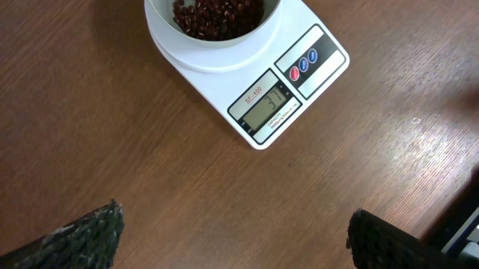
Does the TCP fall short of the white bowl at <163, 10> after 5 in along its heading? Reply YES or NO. YES.
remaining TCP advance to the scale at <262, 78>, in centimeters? About 20 cm.
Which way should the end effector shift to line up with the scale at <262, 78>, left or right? Right.
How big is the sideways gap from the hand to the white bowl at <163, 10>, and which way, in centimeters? Left by 7 cm.
